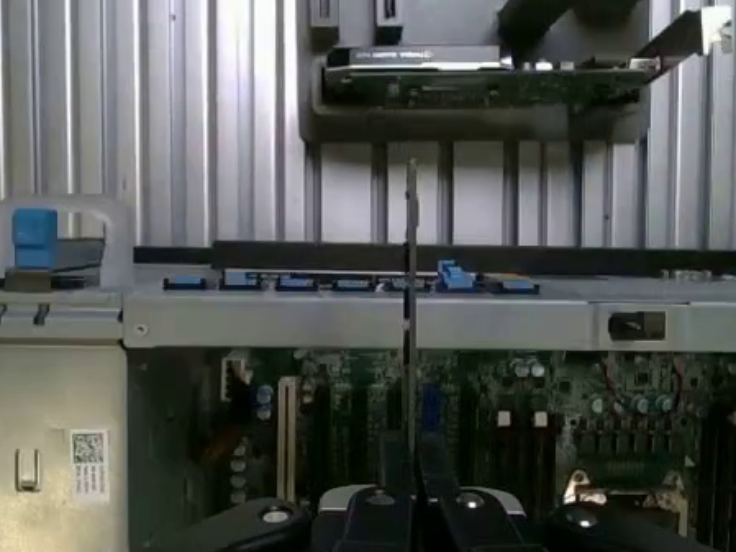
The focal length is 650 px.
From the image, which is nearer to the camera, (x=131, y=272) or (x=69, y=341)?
(x=69, y=341)

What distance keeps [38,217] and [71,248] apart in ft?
0.387

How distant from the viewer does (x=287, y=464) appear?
362 mm

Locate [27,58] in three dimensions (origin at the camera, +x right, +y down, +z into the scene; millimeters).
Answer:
(-199, -127, 368)

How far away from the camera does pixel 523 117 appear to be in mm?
377

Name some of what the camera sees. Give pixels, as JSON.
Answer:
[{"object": "ram", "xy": [410, 277]}]

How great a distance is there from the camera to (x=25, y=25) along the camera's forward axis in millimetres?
367

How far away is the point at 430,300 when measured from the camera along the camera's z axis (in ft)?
0.710

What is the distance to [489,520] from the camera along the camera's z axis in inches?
4.05

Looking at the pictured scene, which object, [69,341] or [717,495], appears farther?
[717,495]

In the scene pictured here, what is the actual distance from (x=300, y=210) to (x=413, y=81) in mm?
109

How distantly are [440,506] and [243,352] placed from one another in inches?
10.42

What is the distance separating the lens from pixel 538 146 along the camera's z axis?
388mm

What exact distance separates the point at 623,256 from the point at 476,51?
0.503 ft

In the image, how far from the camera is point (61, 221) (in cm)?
37.3

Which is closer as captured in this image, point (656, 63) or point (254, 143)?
point (656, 63)

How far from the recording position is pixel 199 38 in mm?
373

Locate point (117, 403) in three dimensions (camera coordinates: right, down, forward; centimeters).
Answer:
(-8.5, 4.3, 21.7)
